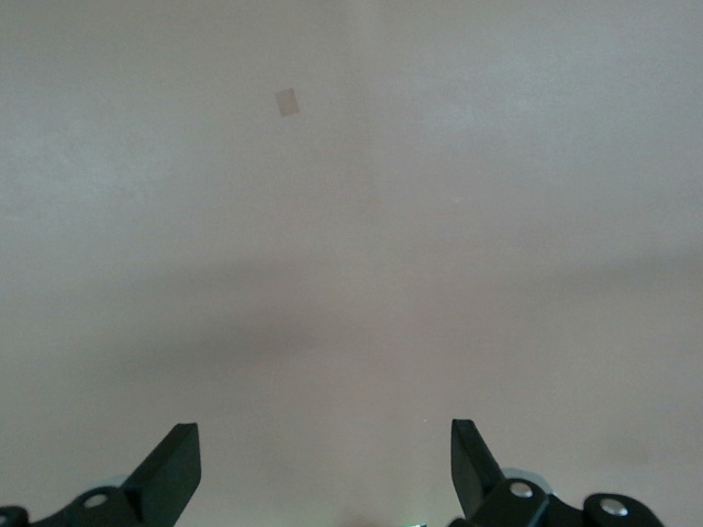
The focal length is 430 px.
Pixel (537, 102) lies at roughly 516 millimetres from the camera.
Comparing how far pixel (398, 433) and pixel (87, 126) are from the camera, the farther is pixel (398, 433).
Pixel (553, 119) sits 520 millimetres from the camera.
The direct distance between pixel (75, 443) and pixel (87, 126) works out to 460 millimetres.
Measured from the camera, pixel (127, 131) is 529 millimetres away.
